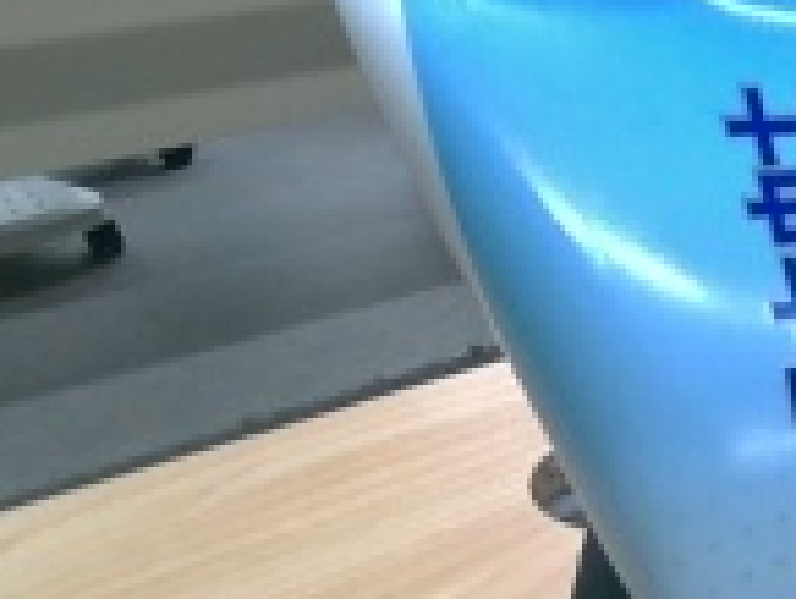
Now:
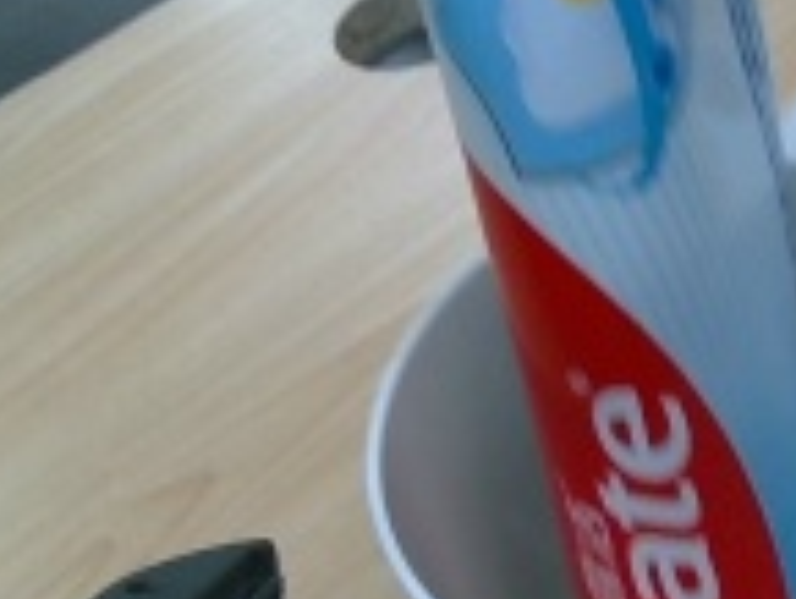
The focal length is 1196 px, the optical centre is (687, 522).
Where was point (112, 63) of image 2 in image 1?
[325, 441]
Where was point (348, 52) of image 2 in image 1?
[540, 495]
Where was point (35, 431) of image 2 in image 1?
out of view
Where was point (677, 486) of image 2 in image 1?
out of view
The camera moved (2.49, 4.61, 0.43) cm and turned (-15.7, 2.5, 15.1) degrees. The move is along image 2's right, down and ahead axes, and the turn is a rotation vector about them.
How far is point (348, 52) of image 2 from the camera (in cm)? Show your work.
In image 1: (540, 495)
Lens distortion: small
With the camera's turn undone = (540, 495) rotated by (15.7, -2.5, -15.1) degrees = (433, 208)
Shift in y = 208 − 52 = 156 px
Pixels from centre = 208 − 522 = -314 px
Depth = (focal length × move down − pixels from centre × move ahead) / shift = (1196 × 4.61 − (-314) × 0.43) / 156 = (5513.56 − (-135.02)) / 156 = 5648.58 / 156 = 36.2 cm
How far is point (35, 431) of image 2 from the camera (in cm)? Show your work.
In image 1: out of view, so can't triangulate
Estimated depth ≈ 28.3 cm
